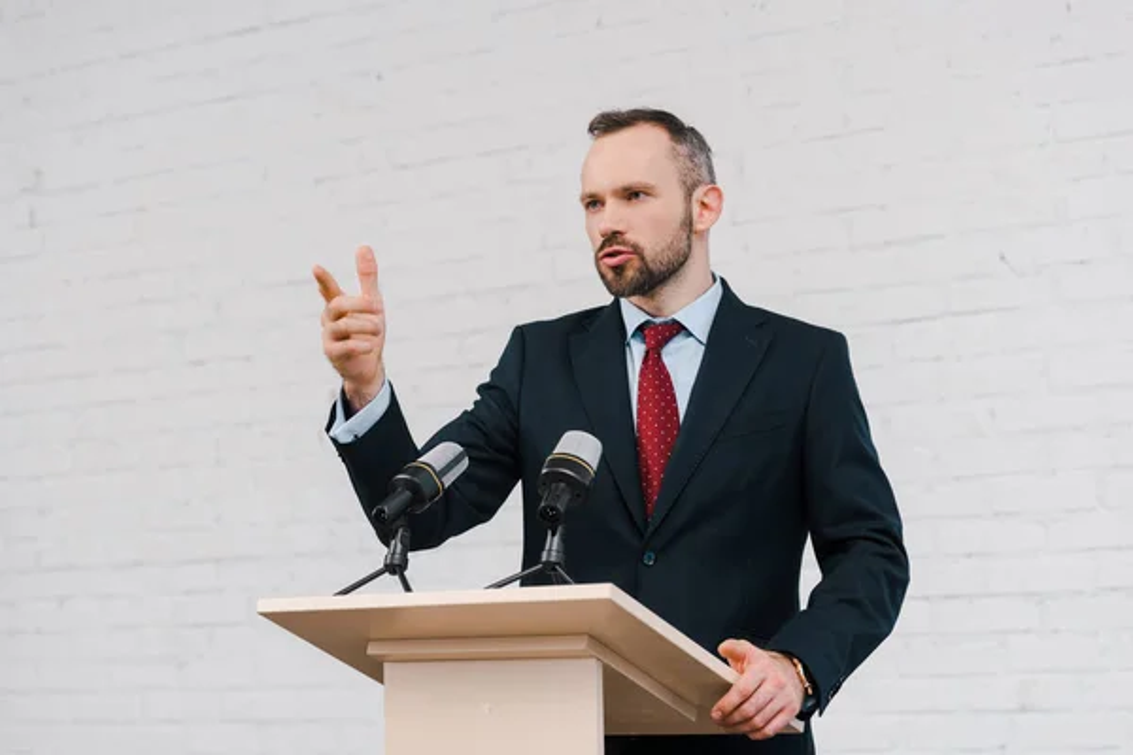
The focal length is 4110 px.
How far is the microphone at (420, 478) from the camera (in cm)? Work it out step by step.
Edge pixels: (378, 522), (460, 444)
Real size across the view ~ 10.2 cm
Apparent size = sqrt((460 - 378)**2 + (522 - 444)**2) = 113 px
Distance from the camera = focal length * real size / apparent size = 4110 * 10.2 / 113 = 371.0 cm
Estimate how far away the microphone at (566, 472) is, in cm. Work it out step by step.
Edge pixels: (588, 432), (543, 521)
Real size across the view ~ 8.9 cm
Apparent size = sqrt((588 - 543)**2 + (521 - 432)**2) = 100 px
Distance from the camera = focal length * real size / apparent size = 4110 * 8.9 / 100 = 365.8 cm
